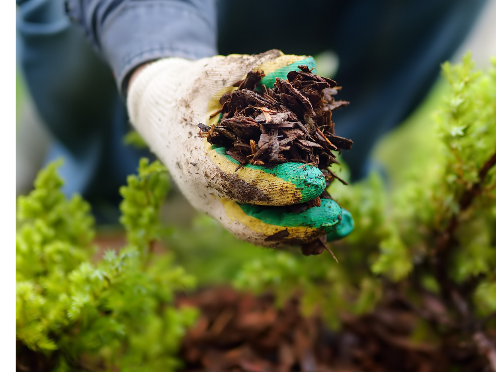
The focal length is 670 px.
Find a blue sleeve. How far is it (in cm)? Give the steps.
Location: (145, 8)
Edges: (67, 6), (216, 10)
Apparent span = sqrt((216 - 67)**2 + (10 - 6)**2) = 149 px
Actual span ~ 10.2 cm
Depth = focal length * actual span / apparent span = 670 * 10.2 / 149 = 45.9 cm
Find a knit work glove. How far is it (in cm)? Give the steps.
Location: (215, 169)
Edges: (151, 64), (310, 241)
Apparent span = sqrt((310 - 151)**2 + (241 - 64)**2) = 238 px
Actual span ~ 13.5 cm
Depth = focal length * actual span / apparent span = 670 * 13.5 / 238 = 38.0 cm
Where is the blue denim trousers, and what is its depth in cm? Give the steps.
Location: (246, 17)
Edges: (20, 60), (479, 10)
Apparent span = sqrt((479 - 20)**2 + (60 - 10)**2) = 462 px
Actual span ~ 43.2 cm
Depth = focal length * actual span / apparent span = 670 * 43.2 / 462 = 62.6 cm
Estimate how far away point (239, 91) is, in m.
0.362
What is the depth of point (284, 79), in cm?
37.2
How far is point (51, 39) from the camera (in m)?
0.565
